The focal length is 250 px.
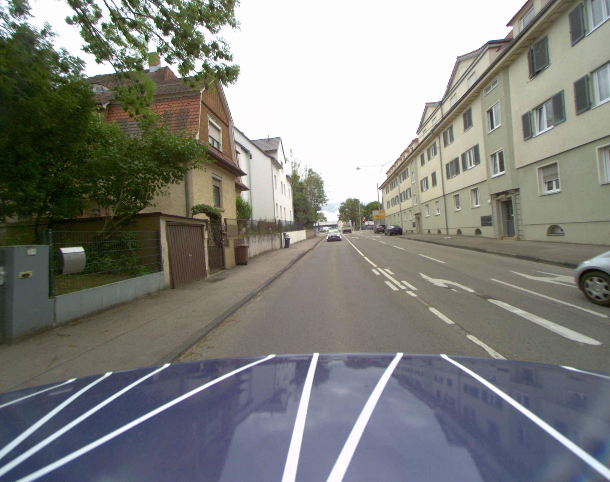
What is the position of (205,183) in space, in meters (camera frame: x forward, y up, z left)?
(11.72, 2.68, 4.58)

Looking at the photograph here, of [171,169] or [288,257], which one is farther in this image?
[288,257]

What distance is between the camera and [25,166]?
14.6 feet

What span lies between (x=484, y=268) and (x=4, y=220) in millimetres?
13065

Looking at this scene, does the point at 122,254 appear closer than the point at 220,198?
Yes

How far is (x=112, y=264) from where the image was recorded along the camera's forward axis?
6847mm

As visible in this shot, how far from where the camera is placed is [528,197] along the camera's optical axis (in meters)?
12.6

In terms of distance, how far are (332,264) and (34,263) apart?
9217 mm

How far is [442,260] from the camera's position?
1047 cm

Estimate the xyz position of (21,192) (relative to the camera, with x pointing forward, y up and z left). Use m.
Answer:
(4.57, 0.86, 4.95)

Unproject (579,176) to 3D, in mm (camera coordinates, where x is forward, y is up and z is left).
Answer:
(9736, 2718, -11560)

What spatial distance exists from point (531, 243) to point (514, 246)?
5.57 feet

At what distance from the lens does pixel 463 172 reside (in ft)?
61.5

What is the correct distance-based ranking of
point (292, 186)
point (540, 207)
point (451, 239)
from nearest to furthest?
1. point (540, 207)
2. point (451, 239)
3. point (292, 186)

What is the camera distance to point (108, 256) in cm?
663

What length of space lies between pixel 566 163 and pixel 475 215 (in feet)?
25.5

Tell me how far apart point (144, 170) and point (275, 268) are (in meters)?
6.05

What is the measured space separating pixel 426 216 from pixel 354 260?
20099 millimetres

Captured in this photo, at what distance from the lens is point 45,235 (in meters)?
7.02

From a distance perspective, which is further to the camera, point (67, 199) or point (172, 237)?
point (172, 237)

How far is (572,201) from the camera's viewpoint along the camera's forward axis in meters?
10.2

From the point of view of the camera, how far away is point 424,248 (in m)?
15.5

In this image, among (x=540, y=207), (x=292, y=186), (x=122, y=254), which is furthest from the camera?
(x=292, y=186)
